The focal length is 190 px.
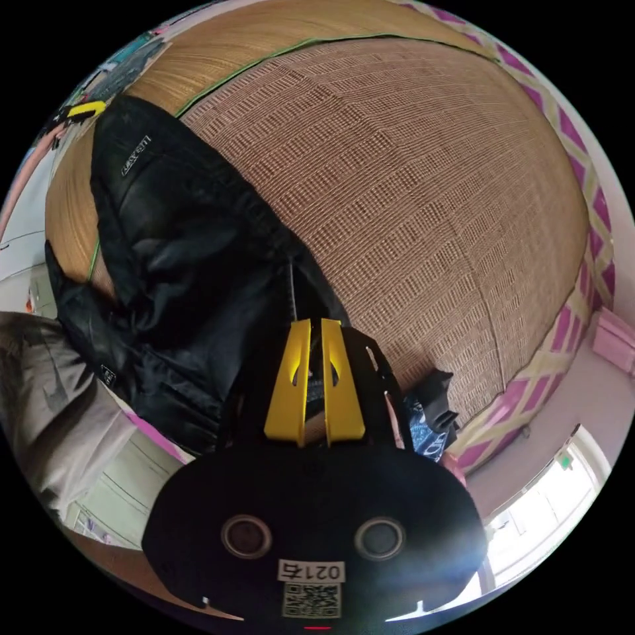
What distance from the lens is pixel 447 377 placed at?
0.814 feet

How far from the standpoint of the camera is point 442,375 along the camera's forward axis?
25.6 cm

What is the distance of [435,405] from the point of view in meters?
0.243

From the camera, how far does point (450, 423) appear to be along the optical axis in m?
0.248
